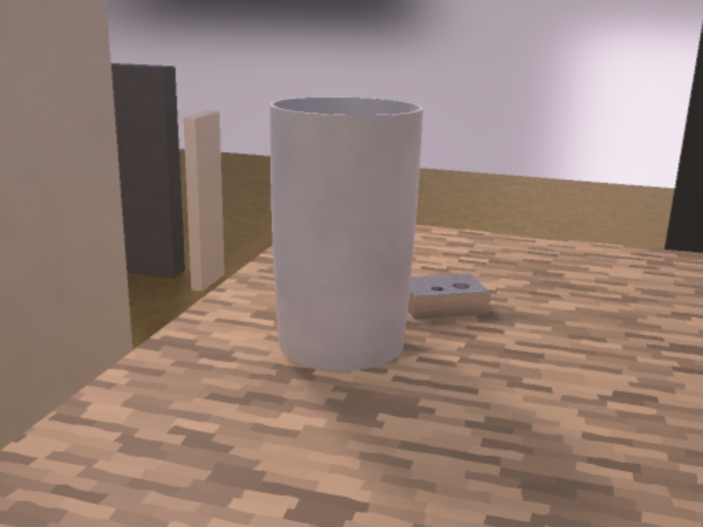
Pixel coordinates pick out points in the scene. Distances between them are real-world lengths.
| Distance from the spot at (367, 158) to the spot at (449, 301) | 20.1 centimetres |
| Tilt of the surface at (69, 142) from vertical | 0° |
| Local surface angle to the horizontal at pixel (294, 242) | 88° |
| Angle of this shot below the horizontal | 19° |
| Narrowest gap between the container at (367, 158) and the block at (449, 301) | 3.0 centimetres |
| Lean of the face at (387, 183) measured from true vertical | 0° |
